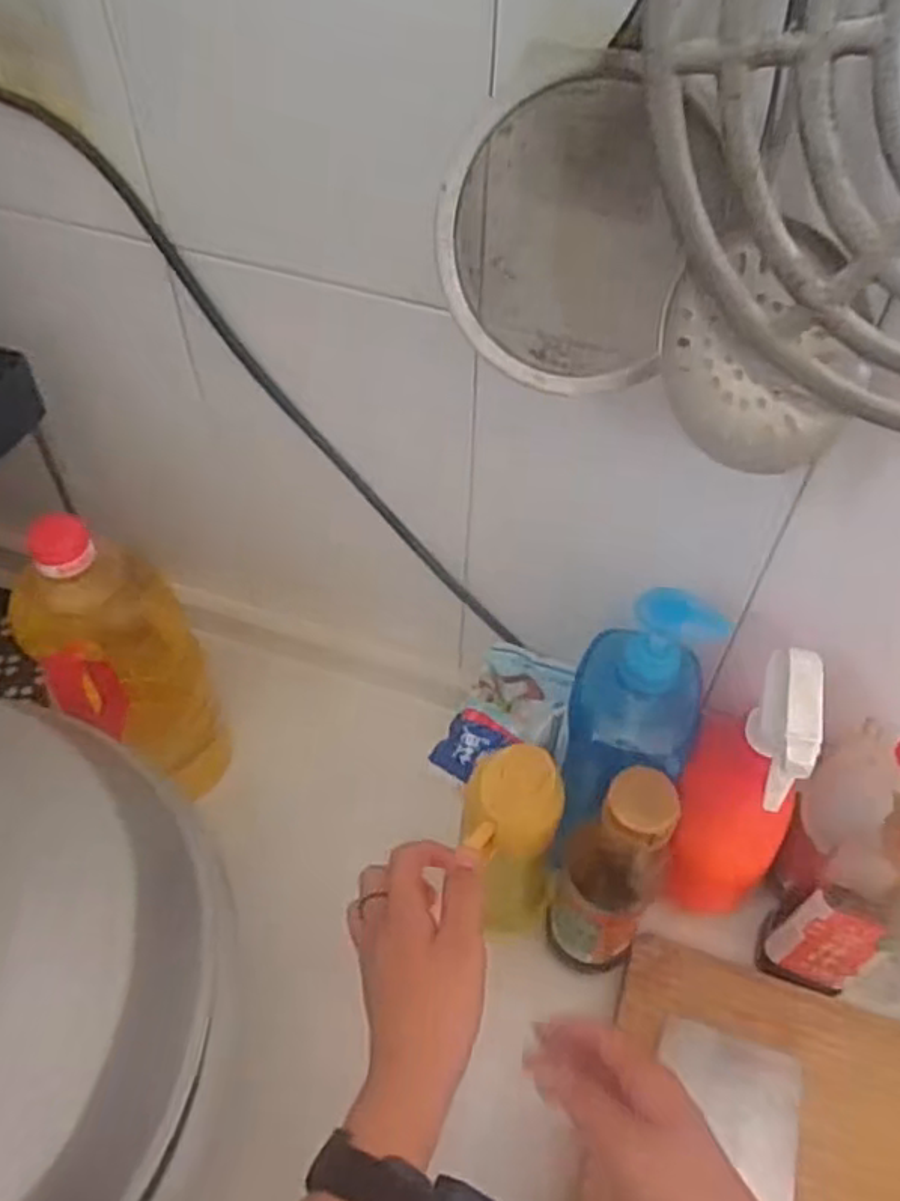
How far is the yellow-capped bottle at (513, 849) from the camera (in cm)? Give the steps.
Edges: (519, 742), (500, 933)
Actual span: about 13.6 cm
Apparent span = sqrt((519 - 500)^2 + (933 - 742)^2) = 192 px
Focal length: about 860 px
Depth = focal length * actual span / apparent span = 860 * 13.6 / 192 = 60.9 cm
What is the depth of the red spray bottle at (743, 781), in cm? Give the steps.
Edges: (803, 649), (692, 913)
Actual span: about 19.3 cm
Apparent span = sqrt((803 - 692)^2 + (913 - 649)^2) = 286 px
Depth = focal length * actual span / apparent span = 860 * 19.3 / 286 = 58.0 cm
